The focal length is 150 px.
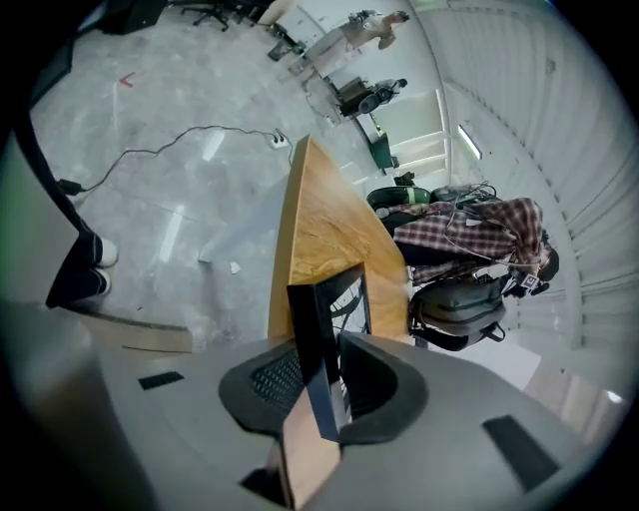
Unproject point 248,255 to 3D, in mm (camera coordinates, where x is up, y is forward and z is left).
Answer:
(7, 827, 439)

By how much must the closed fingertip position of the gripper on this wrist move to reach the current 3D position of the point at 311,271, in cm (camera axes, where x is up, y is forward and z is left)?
(4.0, 2.5, 0.4)

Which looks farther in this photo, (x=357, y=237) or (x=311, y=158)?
(x=357, y=237)

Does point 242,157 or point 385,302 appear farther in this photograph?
point 242,157

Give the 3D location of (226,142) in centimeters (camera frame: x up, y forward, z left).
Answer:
(77.4, 76.6, 65.4)

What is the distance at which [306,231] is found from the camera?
13.3cm

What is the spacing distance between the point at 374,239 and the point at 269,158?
1.248 meters

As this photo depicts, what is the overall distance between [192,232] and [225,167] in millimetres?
473

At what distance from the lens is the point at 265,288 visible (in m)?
0.884

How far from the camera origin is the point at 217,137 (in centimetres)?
70.9

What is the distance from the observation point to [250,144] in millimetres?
934

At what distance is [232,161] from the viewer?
2.642 ft

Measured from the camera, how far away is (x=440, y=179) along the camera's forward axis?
16.098ft

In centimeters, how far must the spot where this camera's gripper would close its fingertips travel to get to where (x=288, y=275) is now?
4.4

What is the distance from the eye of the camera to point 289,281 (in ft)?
0.360

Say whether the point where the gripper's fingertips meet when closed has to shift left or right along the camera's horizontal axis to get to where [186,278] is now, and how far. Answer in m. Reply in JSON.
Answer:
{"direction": "left", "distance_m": 0.618}

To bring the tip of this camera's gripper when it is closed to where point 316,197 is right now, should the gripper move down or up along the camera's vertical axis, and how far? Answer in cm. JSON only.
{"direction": "up", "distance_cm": 11.6}

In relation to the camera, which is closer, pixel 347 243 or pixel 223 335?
pixel 347 243

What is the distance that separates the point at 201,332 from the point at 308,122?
2.569 m

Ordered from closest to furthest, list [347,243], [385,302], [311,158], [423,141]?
[311,158] → [347,243] → [385,302] → [423,141]

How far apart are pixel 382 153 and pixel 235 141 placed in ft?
16.613

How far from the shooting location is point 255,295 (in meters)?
0.826

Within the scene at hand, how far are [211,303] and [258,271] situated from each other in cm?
32.0

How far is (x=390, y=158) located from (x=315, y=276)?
5904 mm

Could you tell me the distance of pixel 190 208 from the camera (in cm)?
58.5

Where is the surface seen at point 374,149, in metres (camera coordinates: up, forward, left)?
(3.645, 4.319, -1.730)

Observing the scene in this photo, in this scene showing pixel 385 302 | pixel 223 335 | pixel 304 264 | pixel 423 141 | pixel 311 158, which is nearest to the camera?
pixel 304 264
